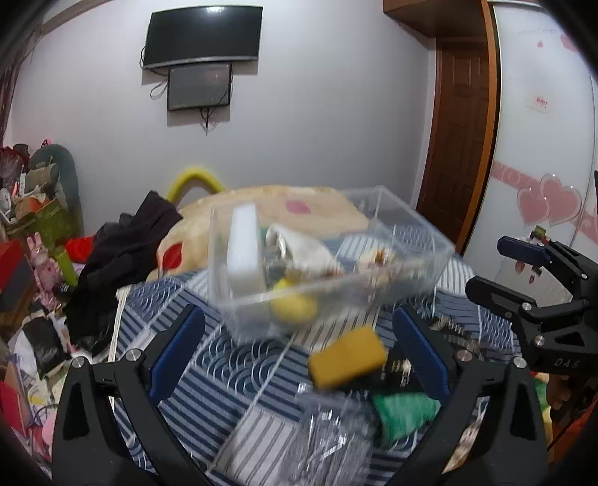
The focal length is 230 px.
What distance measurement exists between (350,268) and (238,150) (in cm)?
137.4

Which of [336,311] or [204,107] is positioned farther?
[204,107]

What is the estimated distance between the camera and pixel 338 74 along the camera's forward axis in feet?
4.474

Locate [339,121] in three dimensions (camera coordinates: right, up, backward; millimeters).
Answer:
(308, 920, -1571)

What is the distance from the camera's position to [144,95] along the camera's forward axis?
96.3 centimetres

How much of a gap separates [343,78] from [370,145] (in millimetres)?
631

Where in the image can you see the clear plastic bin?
(407, 258)

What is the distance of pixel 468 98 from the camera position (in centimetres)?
131.3

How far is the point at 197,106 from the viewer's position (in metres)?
1.101

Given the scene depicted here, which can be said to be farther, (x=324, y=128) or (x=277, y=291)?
(x=324, y=128)

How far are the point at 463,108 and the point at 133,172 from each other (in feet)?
8.751

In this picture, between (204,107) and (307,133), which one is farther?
(307,133)

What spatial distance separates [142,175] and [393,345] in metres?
1.608

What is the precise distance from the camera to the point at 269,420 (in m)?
0.150

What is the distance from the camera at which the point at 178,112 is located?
112.2 centimetres

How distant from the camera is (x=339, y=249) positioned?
0.330 m

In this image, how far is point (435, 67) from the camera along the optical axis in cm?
149.1

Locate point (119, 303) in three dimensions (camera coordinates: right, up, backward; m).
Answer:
(-0.243, -0.083, -0.231)

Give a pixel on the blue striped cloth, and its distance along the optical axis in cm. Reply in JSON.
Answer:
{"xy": [232, 370], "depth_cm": 18.6}
